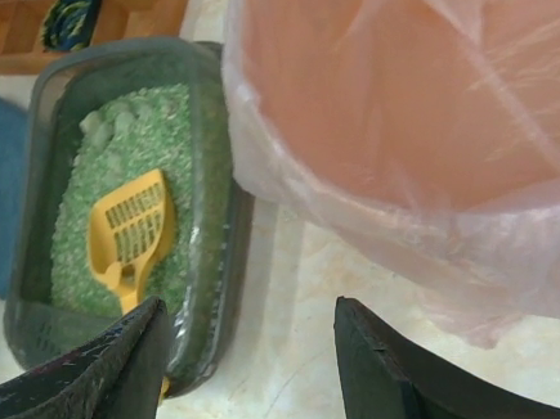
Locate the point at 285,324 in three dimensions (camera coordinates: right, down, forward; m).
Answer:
(0.005, 0.110, 0.477)

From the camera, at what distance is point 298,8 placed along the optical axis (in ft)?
0.954

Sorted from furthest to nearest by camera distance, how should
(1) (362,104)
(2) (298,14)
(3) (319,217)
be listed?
1. (1) (362,104)
2. (2) (298,14)
3. (3) (319,217)

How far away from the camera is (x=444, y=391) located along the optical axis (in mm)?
79

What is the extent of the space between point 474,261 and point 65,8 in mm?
626

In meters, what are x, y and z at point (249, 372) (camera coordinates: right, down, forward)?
(-0.030, 0.157, 0.478)

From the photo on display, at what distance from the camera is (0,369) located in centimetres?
60.6

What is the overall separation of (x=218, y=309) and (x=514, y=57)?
0.294m

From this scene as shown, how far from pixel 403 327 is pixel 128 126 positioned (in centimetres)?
36.5

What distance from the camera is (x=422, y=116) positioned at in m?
0.334

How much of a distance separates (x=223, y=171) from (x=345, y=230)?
250 millimetres

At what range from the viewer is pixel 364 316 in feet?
0.402

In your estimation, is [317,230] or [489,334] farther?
[317,230]

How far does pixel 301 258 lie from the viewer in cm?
48.7

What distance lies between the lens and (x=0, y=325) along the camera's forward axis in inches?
24.54

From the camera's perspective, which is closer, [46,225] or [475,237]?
[475,237]

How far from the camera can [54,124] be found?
1.884ft

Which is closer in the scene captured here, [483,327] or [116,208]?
[483,327]

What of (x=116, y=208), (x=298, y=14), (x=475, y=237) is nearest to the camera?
(x=475, y=237)

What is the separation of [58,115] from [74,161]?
0.055m

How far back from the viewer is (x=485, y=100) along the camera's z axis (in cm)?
33.0

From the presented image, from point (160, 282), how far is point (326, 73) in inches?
11.73

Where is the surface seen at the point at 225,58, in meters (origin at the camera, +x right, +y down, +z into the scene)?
(-0.028, -0.078, 0.263)
